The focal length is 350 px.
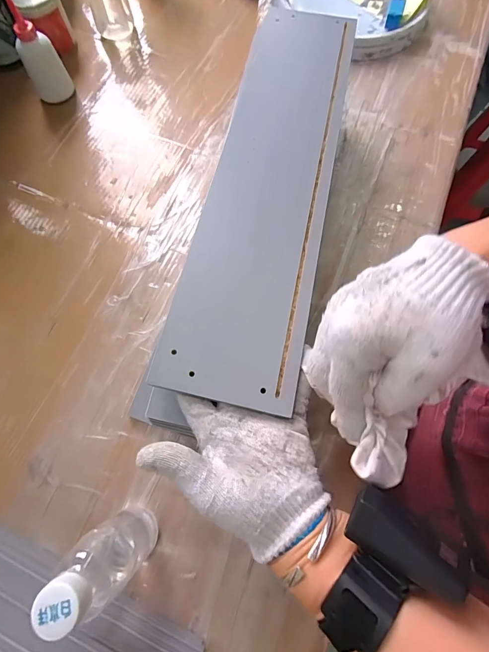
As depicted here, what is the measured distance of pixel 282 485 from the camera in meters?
0.265

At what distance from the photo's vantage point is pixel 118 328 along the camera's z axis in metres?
0.484

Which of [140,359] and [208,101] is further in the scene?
[208,101]

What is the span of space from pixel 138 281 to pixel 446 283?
408 millimetres

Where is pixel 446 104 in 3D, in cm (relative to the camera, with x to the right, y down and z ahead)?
(36.5, -40.1, 62.6)

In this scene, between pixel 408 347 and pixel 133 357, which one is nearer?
pixel 408 347

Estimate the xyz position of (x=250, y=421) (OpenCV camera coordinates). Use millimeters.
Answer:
(5, 80, 303)

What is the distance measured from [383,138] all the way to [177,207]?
37.8cm

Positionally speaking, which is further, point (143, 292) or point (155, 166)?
point (155, 166)

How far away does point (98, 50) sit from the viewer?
2.249ft

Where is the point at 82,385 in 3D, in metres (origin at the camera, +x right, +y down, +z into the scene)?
(-0.215, 0.077, 0.465)

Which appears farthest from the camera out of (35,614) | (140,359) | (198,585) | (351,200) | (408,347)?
(351,200)

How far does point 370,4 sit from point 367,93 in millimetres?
232

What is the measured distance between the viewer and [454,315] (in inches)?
8.01

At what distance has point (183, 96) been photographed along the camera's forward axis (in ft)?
2.099

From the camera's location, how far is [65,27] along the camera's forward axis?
0.638 meters

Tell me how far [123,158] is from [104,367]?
36.1cm

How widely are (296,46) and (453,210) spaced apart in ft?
3.707

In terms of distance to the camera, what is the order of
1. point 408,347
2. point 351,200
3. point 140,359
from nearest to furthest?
point 408,347 < point 140,359 < point 351,200

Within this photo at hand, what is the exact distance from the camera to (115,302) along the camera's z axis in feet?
1.631

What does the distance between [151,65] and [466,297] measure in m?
0.794

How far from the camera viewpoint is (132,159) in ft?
1.912

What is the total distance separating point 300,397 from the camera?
1.038 ft
